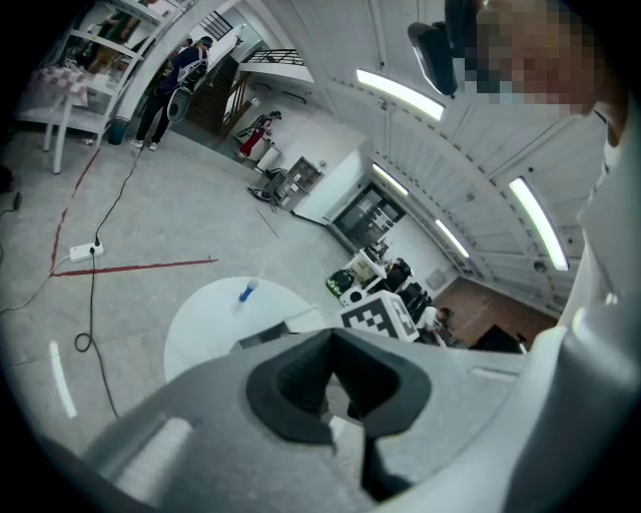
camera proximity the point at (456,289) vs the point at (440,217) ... The point at (440,217)
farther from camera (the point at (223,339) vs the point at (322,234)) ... The point at (322,234)
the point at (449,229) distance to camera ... 3.5 m
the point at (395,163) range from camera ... 3.6 m
